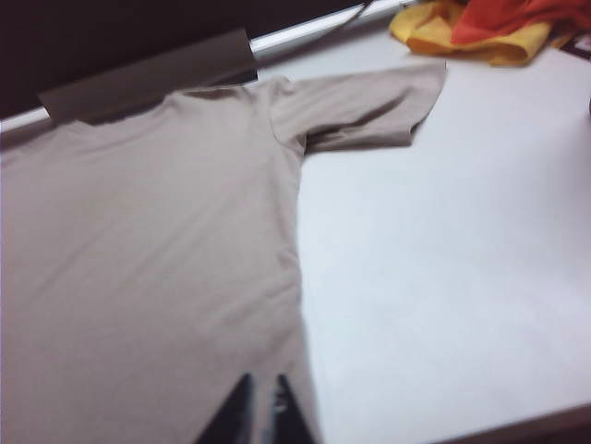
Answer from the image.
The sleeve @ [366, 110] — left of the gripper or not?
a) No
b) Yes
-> a
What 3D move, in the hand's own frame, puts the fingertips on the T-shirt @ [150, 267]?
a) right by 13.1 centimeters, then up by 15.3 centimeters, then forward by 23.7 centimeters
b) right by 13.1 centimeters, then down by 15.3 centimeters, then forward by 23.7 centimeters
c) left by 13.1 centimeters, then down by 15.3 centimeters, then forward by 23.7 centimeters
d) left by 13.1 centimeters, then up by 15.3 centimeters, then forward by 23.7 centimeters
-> c
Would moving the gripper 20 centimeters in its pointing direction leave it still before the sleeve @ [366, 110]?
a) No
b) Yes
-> b
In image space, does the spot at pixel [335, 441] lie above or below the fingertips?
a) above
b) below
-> b
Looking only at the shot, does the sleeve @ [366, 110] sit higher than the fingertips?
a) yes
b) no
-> a
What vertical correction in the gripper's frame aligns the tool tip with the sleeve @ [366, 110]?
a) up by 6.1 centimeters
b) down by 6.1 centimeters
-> b
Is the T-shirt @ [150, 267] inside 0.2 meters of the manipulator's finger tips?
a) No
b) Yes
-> a
